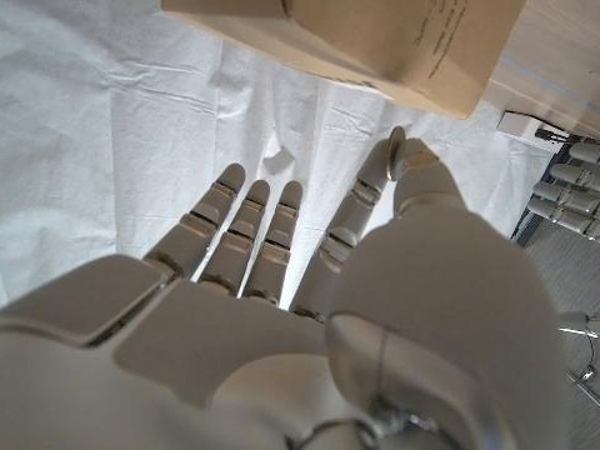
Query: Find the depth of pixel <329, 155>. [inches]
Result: 25.6 inches.
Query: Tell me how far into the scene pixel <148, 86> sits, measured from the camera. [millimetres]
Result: 493 millimetres.
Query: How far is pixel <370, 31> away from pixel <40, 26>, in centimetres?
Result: 57.6 centimetres.
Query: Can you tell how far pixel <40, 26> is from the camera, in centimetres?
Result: 43.2 centimetres.
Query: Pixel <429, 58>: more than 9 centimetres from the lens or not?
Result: Yes.
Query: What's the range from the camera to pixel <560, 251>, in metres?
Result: 1.574 metres.
